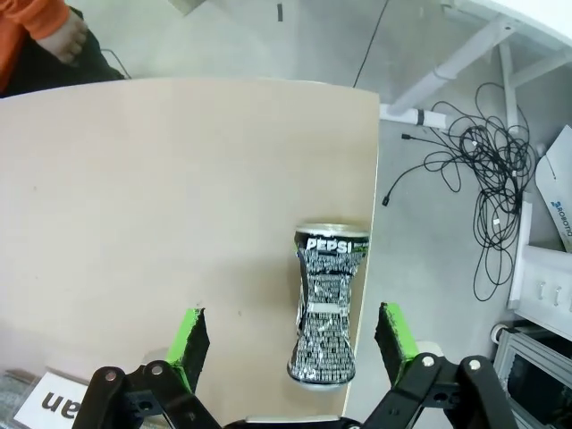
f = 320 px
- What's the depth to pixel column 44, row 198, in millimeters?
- The depth is 244 millimeters.
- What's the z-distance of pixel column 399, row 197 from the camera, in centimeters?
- Roughly 113.0 centimeters from the viewpoint.
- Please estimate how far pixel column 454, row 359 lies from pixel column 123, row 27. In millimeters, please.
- 2013 millimeters
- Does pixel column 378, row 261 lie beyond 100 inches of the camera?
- No.
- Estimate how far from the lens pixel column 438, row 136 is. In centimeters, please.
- About 111.6 centimeters.
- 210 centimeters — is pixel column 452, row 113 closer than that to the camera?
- Yes.
